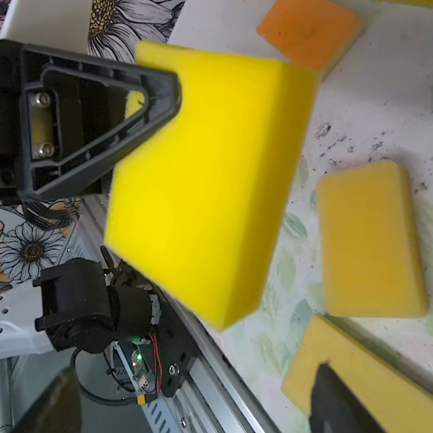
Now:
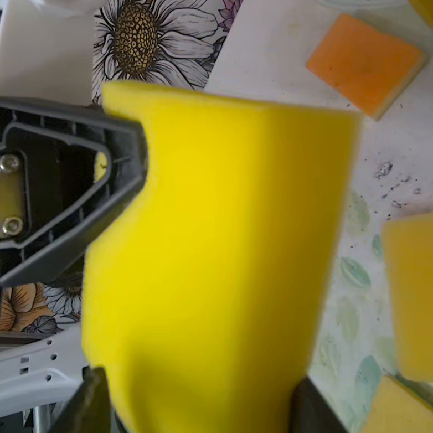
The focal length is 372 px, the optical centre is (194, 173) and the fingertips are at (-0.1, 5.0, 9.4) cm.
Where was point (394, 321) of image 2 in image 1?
[324, 266]
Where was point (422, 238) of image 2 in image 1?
[352, 190]
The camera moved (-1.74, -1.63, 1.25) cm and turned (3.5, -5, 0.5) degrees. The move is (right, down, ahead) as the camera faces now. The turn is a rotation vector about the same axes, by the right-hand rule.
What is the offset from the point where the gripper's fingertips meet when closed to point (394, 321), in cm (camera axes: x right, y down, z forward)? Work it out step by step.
Match in image 1: (324, 266)
Lens distortion: small
Corrected for the turn = (324, 266) rotated by (-3.5, 5, -0.5) degrees = (365, 293)
Disparity in x = 365 - 394 = -29 px
Pixels from centre = 365 - 194 = 171 px
Depth = (focal length * move right - pixels from centre * move ahead) / disparity = (372 * (-1.74) - 171 * 1.25) / (-29) = (-647.28 - 213.75) / (-29) = -861.03 / (-29) = 29.7 cm
Right of the camera: about 16.0 cm
Down from the camera: about 11.0 cm
From the fingertips = (right, down, depth) - fingertips = (16.0, 11.0, 29.7) - (-0.1, 5.0, 9.4) = (16.1, 6.0, 20.3) cm
If I closed now, would that point be between the fingertips? no
